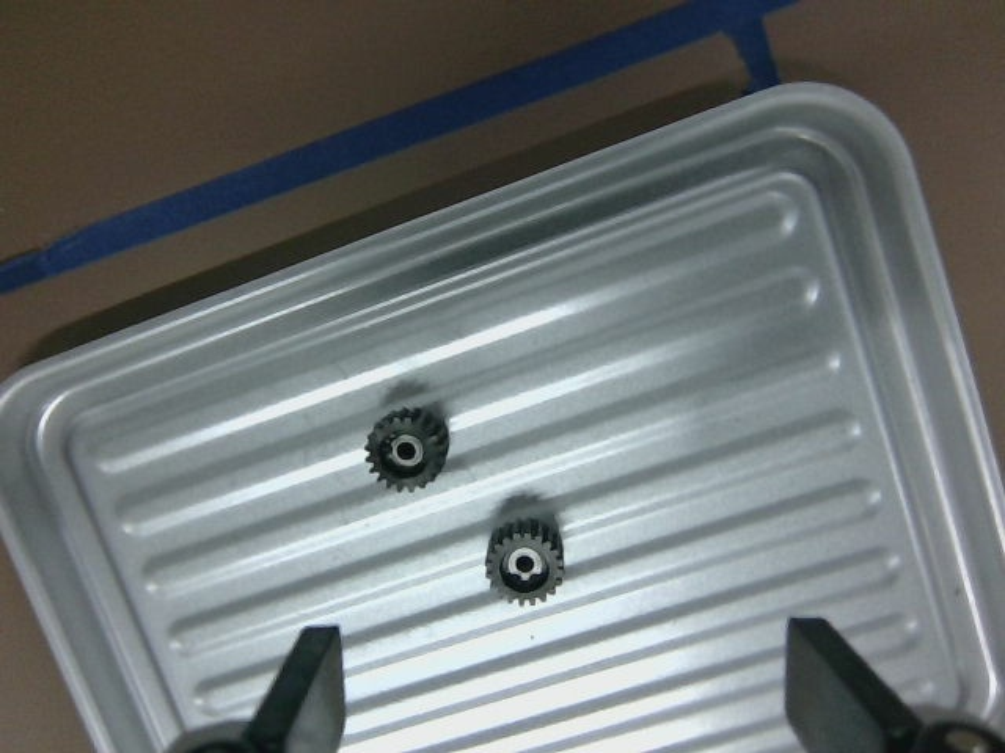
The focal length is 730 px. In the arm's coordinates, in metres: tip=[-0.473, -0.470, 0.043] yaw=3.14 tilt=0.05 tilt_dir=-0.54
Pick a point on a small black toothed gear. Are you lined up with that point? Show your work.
Small black toothed gear: pixel (525, 560)
Where the gripper would land: (556, 584)
Gap right in the image: about -0.008 m
Gap up in the image: about 0.005 m
Image right, in the arm's axes = (cos(yaw), sin(yaw)) = (cos(3.14), sin(3.14)) = (-1.000, 0.002)
Image up, in the arm's axes = (-sin(yaw), cos(yaw)) = (-0.002, -1.000)
Move = gap right * image right + gap up * image up = -0.008 * (-1.000, 0.002) + 0.005 * (-0.002, -1.000) = (0.008, -0.005) m
New position = tip + move = (-0.473, -0.470) + (0.008, -0.005) = (-0.465, -0.475) m
Length of the move = sqrt(0.008^2 + (-0.005)^2) = 0.009 m
Lined up (within 0.02 m)? 0.009 < 0.02, so yes
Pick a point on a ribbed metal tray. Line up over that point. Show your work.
Ribbed metal tray: pixel (682, 341)
Where the gripper would land: (556, 584)
Gap right in the image: about 0.035 m
Gap up in the image: about 0.063 m
Image right, in the arm's axes = (cos(yaw), sin(yaw)) = (cos(3.14), sin(3.14)) = (-1.000, 0.002)
Image up, in the arm's axes = (-sin(yaw), cos(yaw)) = (-0.002, -1.000)
Move = gap right * image right + gap up * image up = 0.035 * (-1.000, 0.002) + 0.063 * (-0.002, -1.000) = (-0.035, -0.063) m
New position = tip + move = (-0.473, -0.470) + (-0.035, -0.063) = (-0.508, -0.533) m
Length of the move = sqrt((-0.035)^2 + (-0.063)^2) = 0.072 m
Lined up before moving (within 0.02 m)? 0.072 >= 0.02, so no
